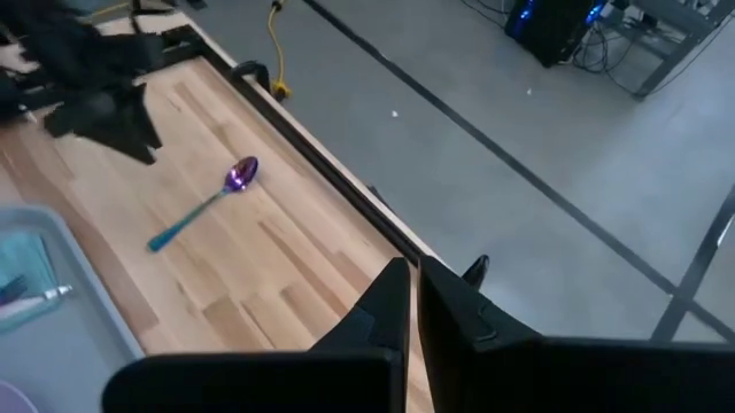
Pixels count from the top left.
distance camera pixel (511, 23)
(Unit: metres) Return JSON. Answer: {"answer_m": 2.66}
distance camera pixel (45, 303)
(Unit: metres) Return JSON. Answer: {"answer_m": 0.46}
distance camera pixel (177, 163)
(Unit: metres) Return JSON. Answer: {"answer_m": 0.61}
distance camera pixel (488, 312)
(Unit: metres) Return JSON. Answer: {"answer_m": 0.07}
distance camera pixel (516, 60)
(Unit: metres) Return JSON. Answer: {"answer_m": 2.52}
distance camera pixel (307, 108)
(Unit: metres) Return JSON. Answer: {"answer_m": 1.94}
